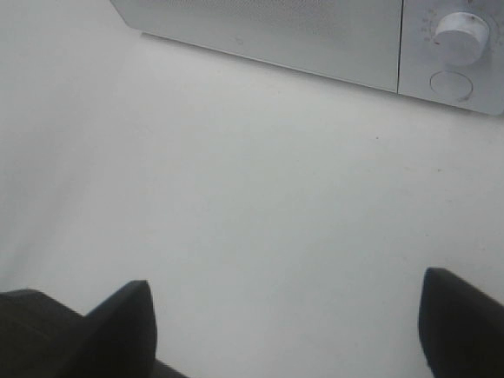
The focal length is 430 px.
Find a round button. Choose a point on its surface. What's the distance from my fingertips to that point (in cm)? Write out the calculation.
Where the fingertips would meet: at (279, 305), depth ≈ 12.0 cm
Round button: at (453, 86), depth ≈ 36.6 cm
Forward = object depth - fingertip depth = 36.6 - 12.0 = 24.6 cm
Right of the fingertips ≈ 14.6 cm
Down from the fingertips ≈ -12.0 cm
Total distance = √(forward² + right² + down²) = √(24.6² + 14.6² + (-12.0)²) = 31.0 cm
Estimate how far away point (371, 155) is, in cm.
41.4
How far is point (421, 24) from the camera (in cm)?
32.6
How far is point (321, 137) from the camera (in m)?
0.43
